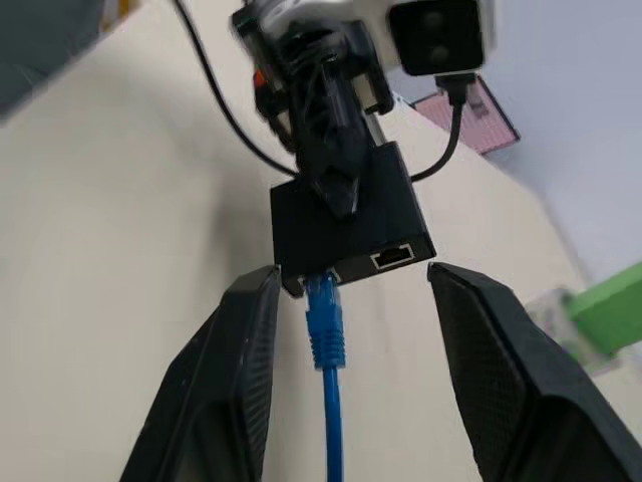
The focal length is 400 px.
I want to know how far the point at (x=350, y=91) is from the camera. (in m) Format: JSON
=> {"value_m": 0.155}
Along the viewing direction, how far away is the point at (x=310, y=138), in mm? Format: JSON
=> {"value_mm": 148}
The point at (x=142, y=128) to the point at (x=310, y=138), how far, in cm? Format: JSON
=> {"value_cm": 17.9}
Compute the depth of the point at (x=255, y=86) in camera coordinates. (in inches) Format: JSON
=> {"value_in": 7.0}
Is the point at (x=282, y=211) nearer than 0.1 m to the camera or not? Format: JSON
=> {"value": false}
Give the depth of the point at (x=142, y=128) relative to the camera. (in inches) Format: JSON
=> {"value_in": 10.8}
